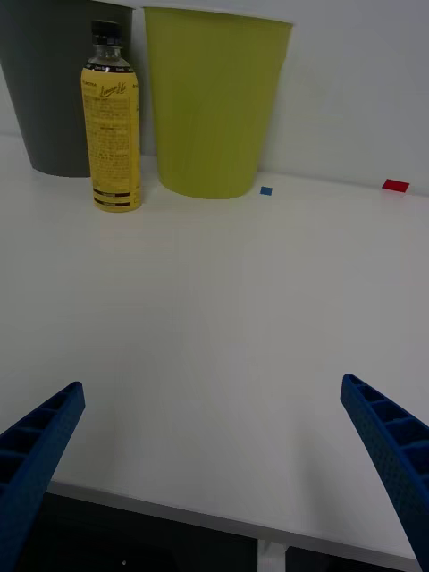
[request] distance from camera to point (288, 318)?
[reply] 322 mm
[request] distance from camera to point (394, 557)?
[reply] 177 mm
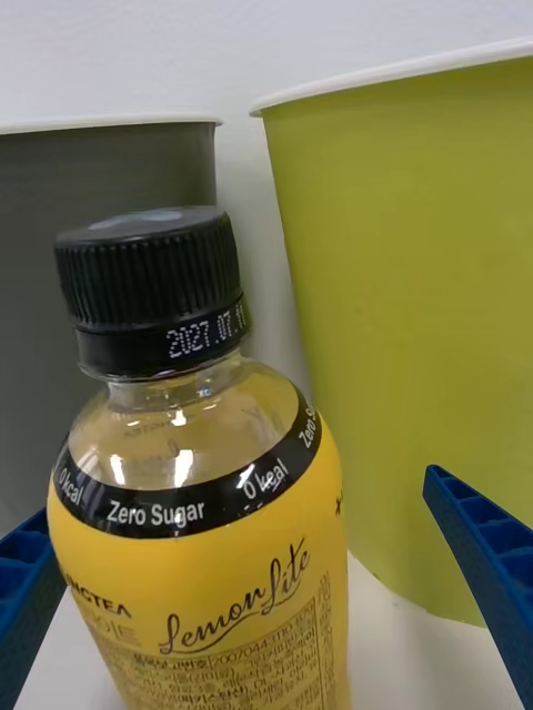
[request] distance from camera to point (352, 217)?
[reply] 133 mm
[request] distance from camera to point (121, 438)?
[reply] 77 mm
